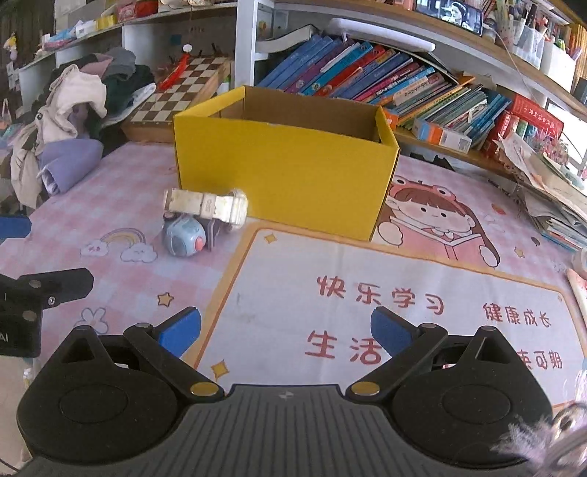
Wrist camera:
Can you tell how far the spot located at (205, 207) is from the camera (cm)?
Answer:
roughly 24.3 cm
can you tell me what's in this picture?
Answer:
a black gripper is over a pink and white desk mat with red chinese characters, with an open yellow box, a small blue and beige object, a row of books and a pile of clothes around it.
Checking: how far is the surface at (334, 313) from my camera right now (cm)?
Answer:
roughly 23.2 cm
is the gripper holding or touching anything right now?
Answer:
no, the black jaws look open and empty.
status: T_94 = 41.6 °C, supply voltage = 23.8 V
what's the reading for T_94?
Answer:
41.6 °C
